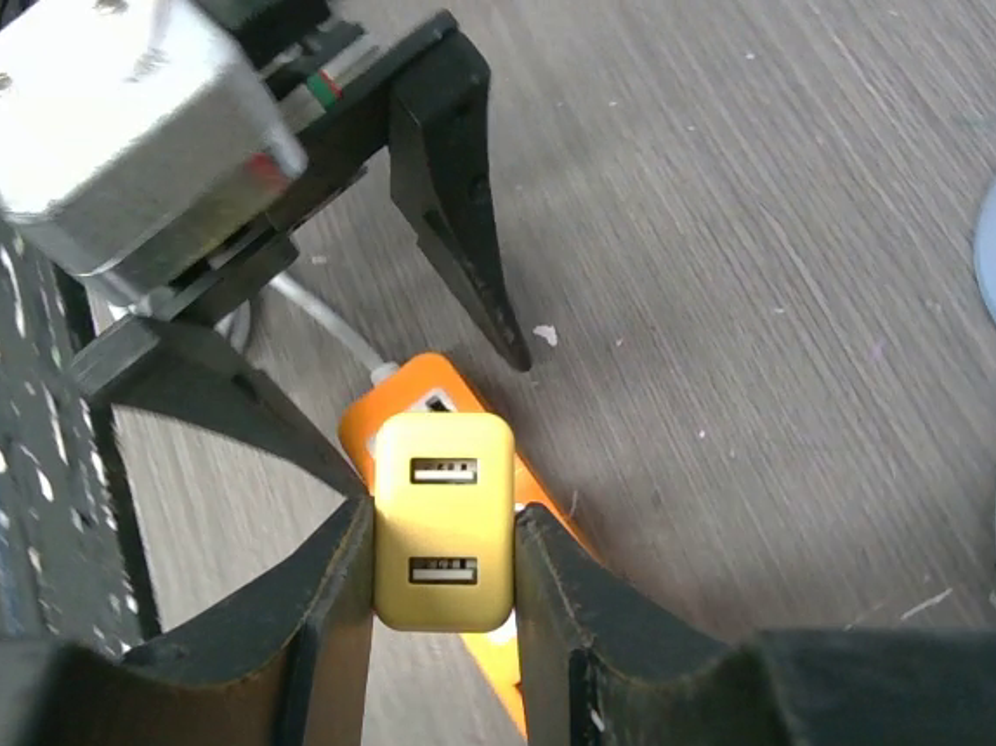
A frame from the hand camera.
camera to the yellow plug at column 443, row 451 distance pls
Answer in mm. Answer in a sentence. In camera coordinates, the yellow plug at column 443, row 451 has a depth of 136 millimetres.
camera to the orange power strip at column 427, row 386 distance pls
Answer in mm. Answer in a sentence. In camera coordinates, the orange power strip at column 427, row 386 has a depth of 260 millimetres.
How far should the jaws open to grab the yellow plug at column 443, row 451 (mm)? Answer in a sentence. The width across the yellow plug at column 443, row 451 works out to 24 millimetres.
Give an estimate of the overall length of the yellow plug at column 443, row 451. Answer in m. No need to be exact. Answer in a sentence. A ruler laid along the yellow plug at column 443, row 451 would read about 0.04 metres.
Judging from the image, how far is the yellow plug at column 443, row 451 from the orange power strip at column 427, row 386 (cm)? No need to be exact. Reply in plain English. Straight-line distance, the yellow plug at column 443, row 451 to the orange power strip at column 427, row 386: 13 centimetres.
